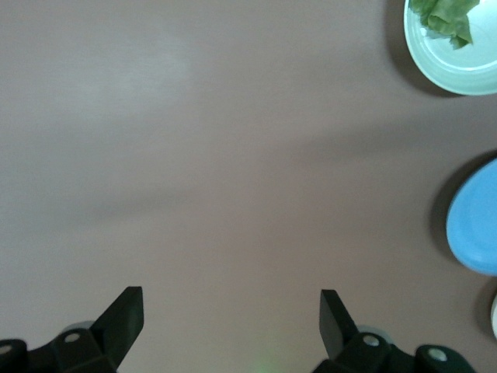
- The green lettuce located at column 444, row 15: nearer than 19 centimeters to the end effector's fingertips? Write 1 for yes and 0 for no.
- 0
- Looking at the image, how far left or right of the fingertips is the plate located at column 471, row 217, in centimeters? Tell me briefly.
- 32.0 centimeters to the right, more or less.
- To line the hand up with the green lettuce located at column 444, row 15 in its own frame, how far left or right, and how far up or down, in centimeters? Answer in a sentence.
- Move the gripper 23.5 centimeters to the right and 24.8 centimeters up.
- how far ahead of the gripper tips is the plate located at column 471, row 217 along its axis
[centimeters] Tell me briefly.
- 25.6 centimeters or so.
